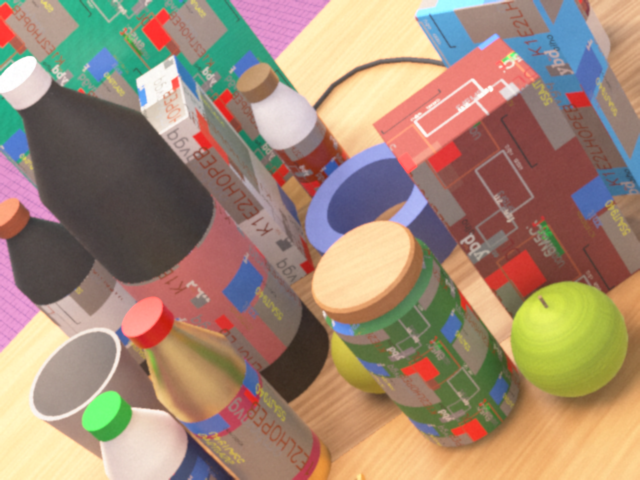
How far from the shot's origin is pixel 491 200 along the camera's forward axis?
852mm

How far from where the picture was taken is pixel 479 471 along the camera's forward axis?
0.881 m

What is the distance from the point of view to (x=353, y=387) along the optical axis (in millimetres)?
991

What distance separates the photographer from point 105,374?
1.043 meters

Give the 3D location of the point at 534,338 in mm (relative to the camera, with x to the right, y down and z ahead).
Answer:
(130, 60, 844)

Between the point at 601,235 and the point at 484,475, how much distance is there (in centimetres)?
17.0

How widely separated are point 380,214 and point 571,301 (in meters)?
0.286

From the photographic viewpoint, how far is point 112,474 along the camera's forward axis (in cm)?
90.6

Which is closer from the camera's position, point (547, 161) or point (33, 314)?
point (547, 161)

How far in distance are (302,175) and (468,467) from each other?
12.14 inches

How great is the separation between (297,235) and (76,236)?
9.48 inches

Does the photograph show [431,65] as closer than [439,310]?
No

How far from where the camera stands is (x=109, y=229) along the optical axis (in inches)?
35.37

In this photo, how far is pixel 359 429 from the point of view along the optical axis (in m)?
0.961

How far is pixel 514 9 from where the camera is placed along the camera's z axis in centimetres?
86.9

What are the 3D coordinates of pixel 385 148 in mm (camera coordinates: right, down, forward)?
(50, -70, 1075)

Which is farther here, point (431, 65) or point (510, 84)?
point (431, 65)
